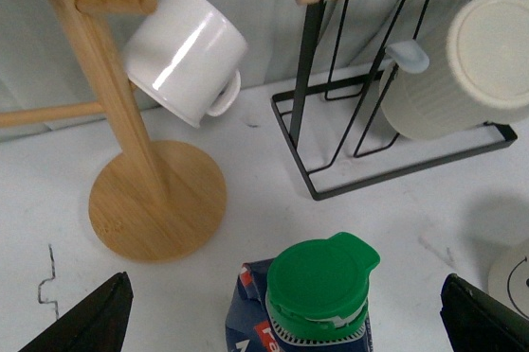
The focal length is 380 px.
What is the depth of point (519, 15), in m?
0.23
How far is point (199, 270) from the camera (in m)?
0.32
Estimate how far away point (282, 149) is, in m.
0.38
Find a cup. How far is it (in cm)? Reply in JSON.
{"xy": [182, 56], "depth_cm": 22.5}
